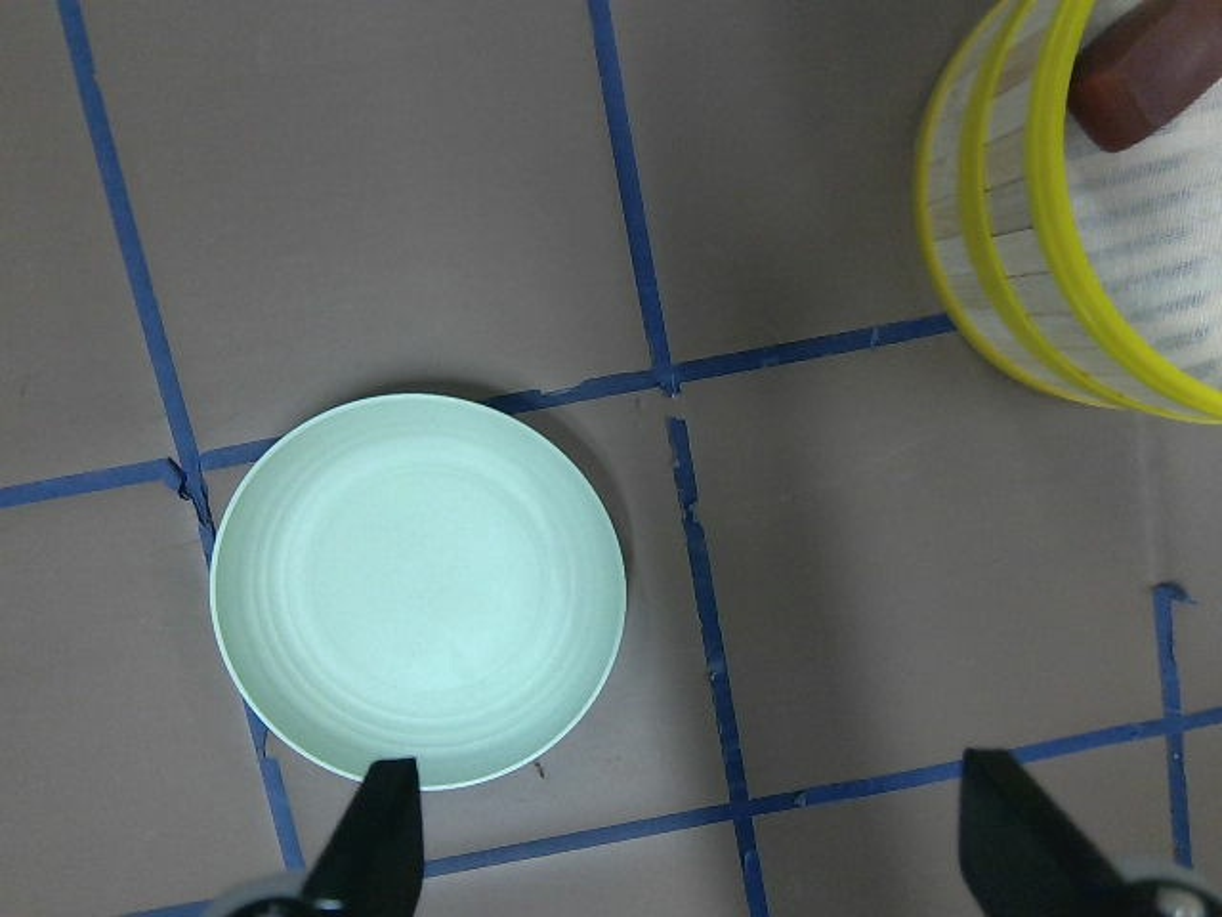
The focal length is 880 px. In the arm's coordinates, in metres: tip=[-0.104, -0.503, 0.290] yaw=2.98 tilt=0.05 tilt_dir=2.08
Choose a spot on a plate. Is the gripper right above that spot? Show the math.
Plate: at (417, 562)
Going straight down, the gripper lands at: (622, 490)
Offset right in the picture ~ -0.105 m
Offset up in the picture ~ -0.035 m
Picture right, in the arm's axes = (cos(yaw), sin(yaw)) = (cos(2.98), sin(2.98)) = (-0.987, 0.161)
Picture up, in the arm's axes = (-sin(yaw), cos(yaw)) = (-0.161, -0.987)
Move = offset right * picture right + offset up * picture up = -0.105 * (-0.987, 0.161) + (-0.035) * (-0.161, -0.987) = (0.109, 0.018) m
New position = tip + move = (-0.104, -0.503) + (0.109, 0.018) = (0.005, -0.485) m
Length of the move = sqrt(0.109**2 + 0.018**2) = 0.110 m
Lined up (within 0.02 m)? 0.110 >= 0.02, so no
